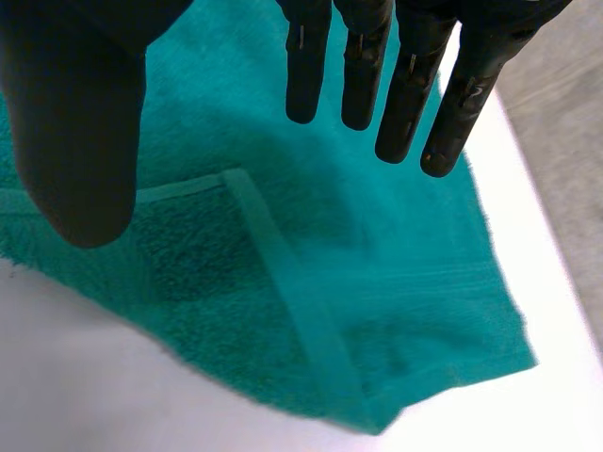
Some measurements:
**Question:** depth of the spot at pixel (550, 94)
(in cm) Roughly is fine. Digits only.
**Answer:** 56

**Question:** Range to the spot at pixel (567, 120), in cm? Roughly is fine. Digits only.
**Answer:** 55

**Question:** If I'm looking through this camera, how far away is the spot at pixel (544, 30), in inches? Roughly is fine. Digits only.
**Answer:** 23

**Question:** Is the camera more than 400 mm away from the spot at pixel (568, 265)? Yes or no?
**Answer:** yes

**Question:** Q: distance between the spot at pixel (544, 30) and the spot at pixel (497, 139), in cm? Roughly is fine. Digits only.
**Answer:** 20

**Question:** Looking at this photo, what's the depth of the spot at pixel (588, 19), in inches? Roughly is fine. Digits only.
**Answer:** 21

